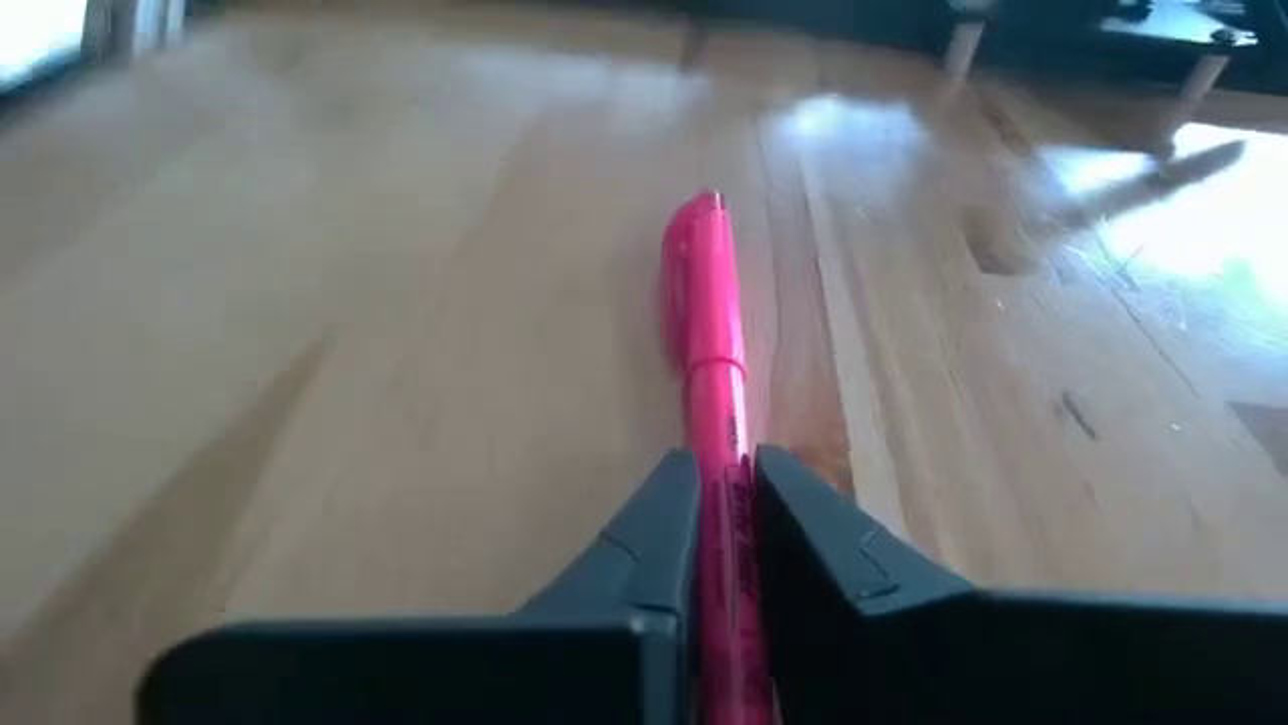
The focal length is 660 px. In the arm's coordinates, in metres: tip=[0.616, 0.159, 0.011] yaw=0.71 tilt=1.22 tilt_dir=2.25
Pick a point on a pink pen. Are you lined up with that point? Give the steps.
Pink pen: pixel (705, 303)
Where the gripper would land if lowered straight down: (720, 475)
Offset right in the image ≈ -0.004 m
Offset up in the image ≈ 0.018 m
Image right, in the arm's axes = (cos(yaw), sin(yaw)) = (cos(0.71), sin(0.71)) = (0.758, 0.652)
Image up, in the arm's axes = (-sin(yaw), cos(yaw)) = (-0.652, 0.758)
Move = offset right * image right + offset up * image up = -0.004 * (0.758, 0.652) + 0.018 * (-0.652, 0.758) = (-0.015, 0.011) m
Goal = tip + move = (0.616, 0.159) + (-0.015, 0.011) = (0.601, 0.170) m
Distance to move = sqrt((-0.015)^2 + 0.011^2) = 0.019 m
Lined up (within 0.02 m)? 0.019 < 0.02, so yes
